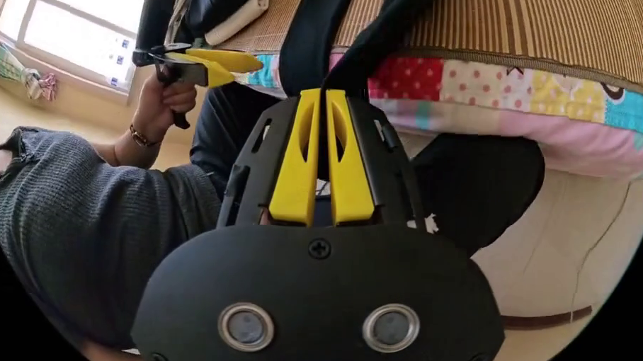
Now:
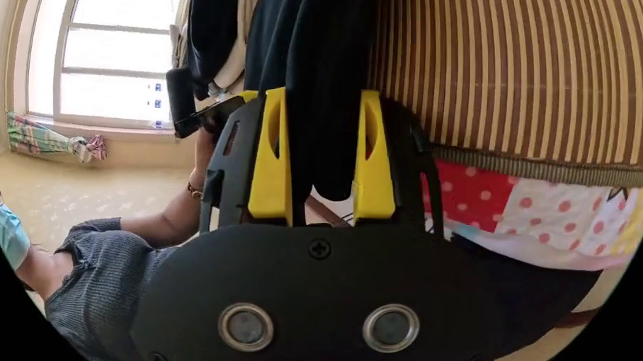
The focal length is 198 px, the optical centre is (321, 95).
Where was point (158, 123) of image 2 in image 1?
[114, 80]
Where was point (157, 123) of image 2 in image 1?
[113, 80]
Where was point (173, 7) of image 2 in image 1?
out of view
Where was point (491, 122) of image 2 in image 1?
[424, 39]
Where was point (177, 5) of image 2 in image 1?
out of view
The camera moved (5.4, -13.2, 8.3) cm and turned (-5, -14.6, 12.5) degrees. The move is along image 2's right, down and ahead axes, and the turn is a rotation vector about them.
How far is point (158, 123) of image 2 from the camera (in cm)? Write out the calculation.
In image 1: (114, 80)
Lens distortion: too large to triangulate
Depth ≈ 128.5 cm
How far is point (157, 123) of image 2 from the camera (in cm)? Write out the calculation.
In image 1: (113, 80)
Lens distortion: too large to triangulate
Depth ≈ 128.2 cm
